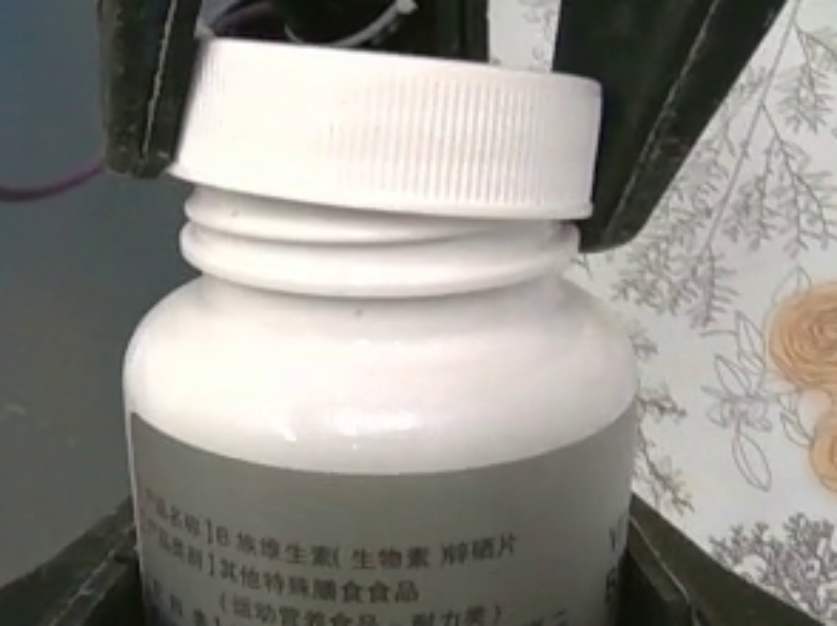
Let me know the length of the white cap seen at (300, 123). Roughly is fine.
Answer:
4 centimeters
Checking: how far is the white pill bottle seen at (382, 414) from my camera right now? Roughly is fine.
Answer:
9 centimeters
